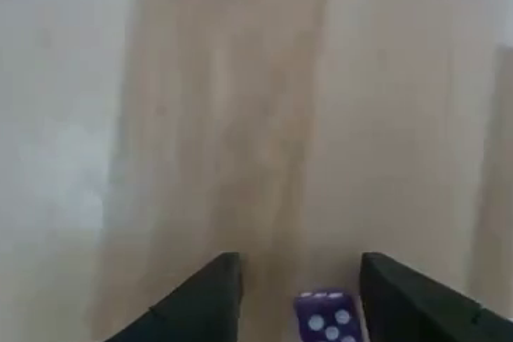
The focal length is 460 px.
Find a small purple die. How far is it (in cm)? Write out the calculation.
Position in the image: (328, 325)
Edges: (298, 331), (359, 319)
Apparent size = sqrt((359 - 298)**2 + (331 - 319)**2) = 62 px
Actual size ~ 1.4 cm
Distance = focal length * actual size / apparent size = 460 * 1.4 / 62 = 10.4 cm
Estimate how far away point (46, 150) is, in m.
0.108
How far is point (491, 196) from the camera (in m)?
0.111
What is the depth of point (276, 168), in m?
0.109
